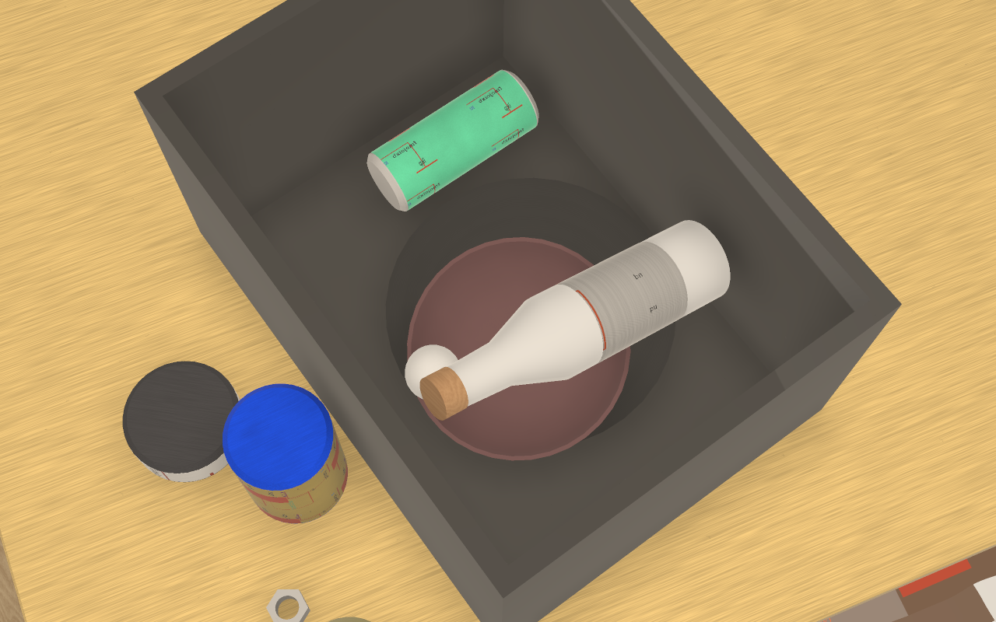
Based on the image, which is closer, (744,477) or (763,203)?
(763,203)

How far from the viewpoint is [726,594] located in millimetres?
1002

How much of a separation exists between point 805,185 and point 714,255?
0.196 metres

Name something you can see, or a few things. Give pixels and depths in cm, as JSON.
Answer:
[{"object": "can", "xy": [453, 140], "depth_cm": 107.1}]

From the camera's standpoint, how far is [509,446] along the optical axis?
1.003 m

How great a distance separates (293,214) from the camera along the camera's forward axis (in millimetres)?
1104

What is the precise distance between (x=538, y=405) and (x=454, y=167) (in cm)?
19.7

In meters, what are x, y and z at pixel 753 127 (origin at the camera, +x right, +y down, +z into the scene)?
(0.208, -0.150, 1.137)

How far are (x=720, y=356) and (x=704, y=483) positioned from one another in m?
0.140

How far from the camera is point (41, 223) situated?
43.43 inches

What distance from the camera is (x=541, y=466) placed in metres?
1.032

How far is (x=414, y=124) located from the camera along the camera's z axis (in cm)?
113.3

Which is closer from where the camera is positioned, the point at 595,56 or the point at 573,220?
the point at 595,56

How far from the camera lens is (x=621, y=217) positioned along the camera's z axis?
1.079 meters

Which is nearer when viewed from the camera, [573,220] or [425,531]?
[425,531]

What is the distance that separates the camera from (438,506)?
800mm

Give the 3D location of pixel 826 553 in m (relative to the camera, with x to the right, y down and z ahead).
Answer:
(0.238, 0.176, 1.013)

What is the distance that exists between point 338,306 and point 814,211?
38.6 cm
